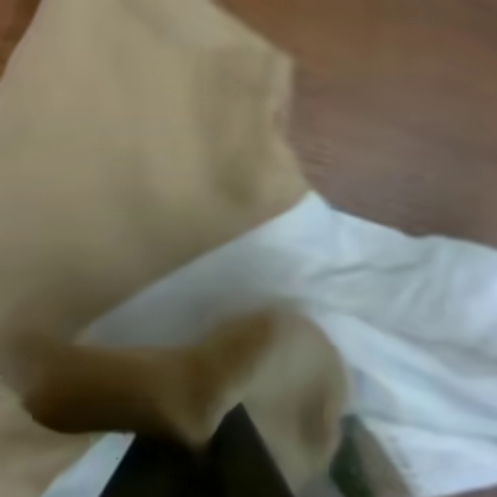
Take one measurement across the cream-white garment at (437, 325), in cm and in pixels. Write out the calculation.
Actual size ~ 9.3 cm
Edges: (405, 480), (456, 240)
Size in the image = sqrt((456 - 405)**2 + (480 - 240)**2) = 245 px
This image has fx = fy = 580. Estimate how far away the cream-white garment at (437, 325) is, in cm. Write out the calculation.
Distance = focal length * actual size / size in the image = 580 * 9.3 / 245 = 22.0 cm
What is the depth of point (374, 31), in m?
0.215
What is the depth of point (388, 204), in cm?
22.1
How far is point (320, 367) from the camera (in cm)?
17.9
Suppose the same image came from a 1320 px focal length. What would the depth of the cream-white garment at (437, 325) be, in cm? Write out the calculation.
Distance = focal length * actual size / size in the image = 1320 * 9.3 / 245 = 50.1 cm
